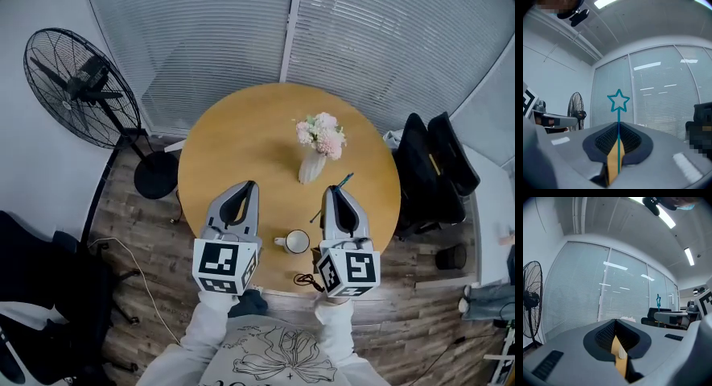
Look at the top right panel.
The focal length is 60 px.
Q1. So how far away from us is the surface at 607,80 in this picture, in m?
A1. 1.308 metres

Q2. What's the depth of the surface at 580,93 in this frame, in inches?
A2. 55.0 inches

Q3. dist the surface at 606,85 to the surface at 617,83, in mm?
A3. 294 millimetres

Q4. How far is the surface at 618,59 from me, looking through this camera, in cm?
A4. 130.7 centimetres

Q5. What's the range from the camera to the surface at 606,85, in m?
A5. 1.279 metres

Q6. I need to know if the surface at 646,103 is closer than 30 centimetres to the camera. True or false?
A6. false

